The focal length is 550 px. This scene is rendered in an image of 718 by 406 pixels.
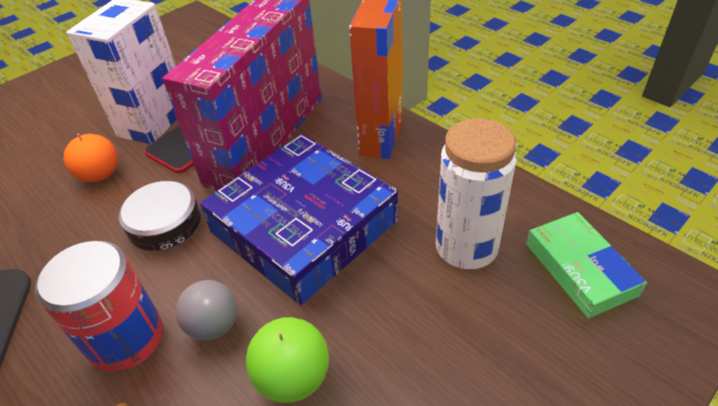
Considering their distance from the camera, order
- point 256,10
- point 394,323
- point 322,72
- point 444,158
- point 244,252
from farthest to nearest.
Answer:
1. point 322,72
2. point 256,10
3. point 244,252
4. point 394,323
5. point 444,158

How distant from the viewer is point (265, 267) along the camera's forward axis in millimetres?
560

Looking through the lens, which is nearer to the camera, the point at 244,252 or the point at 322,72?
the point at 244,252

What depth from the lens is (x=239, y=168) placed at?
0.643 m

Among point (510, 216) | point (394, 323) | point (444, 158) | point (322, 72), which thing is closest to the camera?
point (444, 158)

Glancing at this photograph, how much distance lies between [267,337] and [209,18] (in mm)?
734

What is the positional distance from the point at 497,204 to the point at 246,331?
0.270 m

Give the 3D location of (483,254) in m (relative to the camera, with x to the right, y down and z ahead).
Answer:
(0.126, 0.052, 0.550)

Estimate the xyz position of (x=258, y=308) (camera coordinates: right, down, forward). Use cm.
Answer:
(-10.2, 10.7, 55.3)

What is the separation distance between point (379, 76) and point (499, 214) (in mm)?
212

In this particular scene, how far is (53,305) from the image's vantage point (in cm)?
43.7

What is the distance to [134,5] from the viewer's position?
691 millimetres

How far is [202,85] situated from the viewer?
555 mm

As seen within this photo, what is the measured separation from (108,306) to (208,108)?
22.7 centimetres

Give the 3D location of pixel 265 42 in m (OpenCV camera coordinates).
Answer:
(-0.107, -0.184, 0.626)

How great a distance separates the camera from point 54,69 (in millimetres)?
904

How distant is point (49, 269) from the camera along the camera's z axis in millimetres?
462

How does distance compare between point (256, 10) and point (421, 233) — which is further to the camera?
point (256, 10)

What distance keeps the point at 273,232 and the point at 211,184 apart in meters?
0.159

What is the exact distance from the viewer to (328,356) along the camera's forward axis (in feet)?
1.551

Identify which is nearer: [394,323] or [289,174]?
[394,323]

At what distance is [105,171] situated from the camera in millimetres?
681

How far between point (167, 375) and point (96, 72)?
0.398 m
